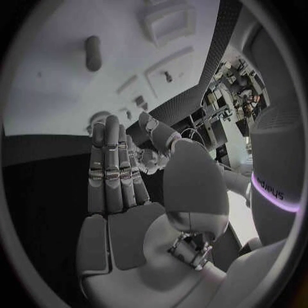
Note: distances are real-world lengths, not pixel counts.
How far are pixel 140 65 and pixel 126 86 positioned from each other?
0.163 feet

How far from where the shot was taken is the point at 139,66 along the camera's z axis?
0.412ft

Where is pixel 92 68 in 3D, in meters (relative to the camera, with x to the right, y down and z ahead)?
(-0.084, -0.098, 0.082)

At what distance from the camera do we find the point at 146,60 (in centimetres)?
11.8

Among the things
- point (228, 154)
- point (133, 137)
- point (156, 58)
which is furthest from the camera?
point (228, 154)

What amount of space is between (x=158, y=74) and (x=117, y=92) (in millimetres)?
97

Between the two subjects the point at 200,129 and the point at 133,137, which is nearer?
the point at 133,137

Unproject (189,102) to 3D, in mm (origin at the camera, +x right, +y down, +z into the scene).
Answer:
(203, -216, 405)

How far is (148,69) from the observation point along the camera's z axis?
0.140 meters

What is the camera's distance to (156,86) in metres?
0.196

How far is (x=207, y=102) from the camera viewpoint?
3.641ft

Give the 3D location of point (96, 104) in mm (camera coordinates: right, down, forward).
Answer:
(-119, -85, 152)

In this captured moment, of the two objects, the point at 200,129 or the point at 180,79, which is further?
the point at 200,129

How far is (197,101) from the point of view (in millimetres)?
438

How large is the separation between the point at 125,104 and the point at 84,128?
0.128 m

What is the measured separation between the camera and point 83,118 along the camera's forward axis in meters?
0.161

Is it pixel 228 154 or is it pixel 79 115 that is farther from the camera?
pixel 228 154

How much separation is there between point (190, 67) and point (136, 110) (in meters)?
0.189

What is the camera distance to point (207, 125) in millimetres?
1080

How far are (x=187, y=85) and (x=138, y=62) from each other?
203mm

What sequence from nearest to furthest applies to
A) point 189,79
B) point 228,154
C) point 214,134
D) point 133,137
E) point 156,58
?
point 156,58
point 189,79
point 133,137
point 214,134
point 228,154

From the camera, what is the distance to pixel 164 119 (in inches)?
19.05

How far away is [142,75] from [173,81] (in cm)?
10.0
